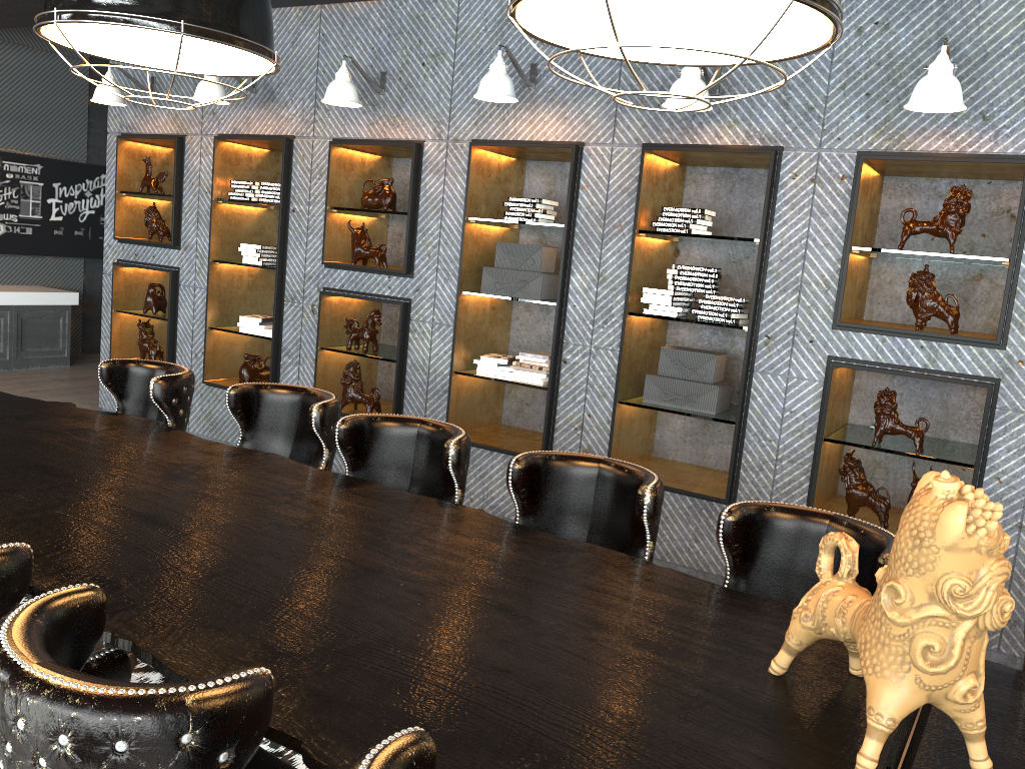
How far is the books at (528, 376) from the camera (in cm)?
533.3
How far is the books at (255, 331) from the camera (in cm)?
653.6
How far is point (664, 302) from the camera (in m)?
4.886
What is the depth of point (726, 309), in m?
4.779
